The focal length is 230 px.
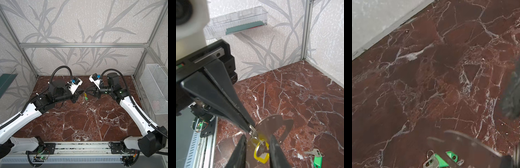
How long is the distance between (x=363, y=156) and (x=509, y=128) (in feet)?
0.86

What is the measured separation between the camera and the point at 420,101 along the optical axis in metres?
0.53

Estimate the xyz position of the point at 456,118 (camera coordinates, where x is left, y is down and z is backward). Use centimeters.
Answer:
(-4.3, 6.1, -49.0)

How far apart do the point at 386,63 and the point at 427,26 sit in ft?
0.42

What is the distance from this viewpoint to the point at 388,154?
1.627 ft

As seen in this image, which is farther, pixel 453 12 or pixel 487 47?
pixel 453 12

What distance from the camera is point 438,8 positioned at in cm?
66.0

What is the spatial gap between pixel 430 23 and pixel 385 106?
218mm

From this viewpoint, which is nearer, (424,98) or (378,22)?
(424,98)

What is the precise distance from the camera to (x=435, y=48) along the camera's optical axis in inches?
23.21

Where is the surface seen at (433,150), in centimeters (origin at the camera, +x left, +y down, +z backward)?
(-0.2, 10.8, -47.2)

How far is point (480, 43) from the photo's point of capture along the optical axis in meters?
0.56

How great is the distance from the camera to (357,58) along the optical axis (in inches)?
24.84

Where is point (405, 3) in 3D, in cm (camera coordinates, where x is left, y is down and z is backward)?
(8.2, -20.9, -68.3)

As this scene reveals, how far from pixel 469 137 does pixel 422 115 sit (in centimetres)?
10.5

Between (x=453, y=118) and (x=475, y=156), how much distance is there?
8.3 centimetres

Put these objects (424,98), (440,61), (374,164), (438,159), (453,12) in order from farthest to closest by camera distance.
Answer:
1. (453,12)
2. (440,61)
3. (424,98)
4. (374,164)
5. (438,159)

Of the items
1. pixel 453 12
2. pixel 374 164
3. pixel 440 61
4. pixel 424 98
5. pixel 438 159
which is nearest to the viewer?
pixel 438 159

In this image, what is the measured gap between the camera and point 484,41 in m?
0.56

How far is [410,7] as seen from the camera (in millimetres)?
699

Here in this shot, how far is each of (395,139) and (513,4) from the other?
1.345 ft

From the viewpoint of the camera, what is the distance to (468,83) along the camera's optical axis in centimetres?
51.9

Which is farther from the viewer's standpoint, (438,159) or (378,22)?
(378,22)
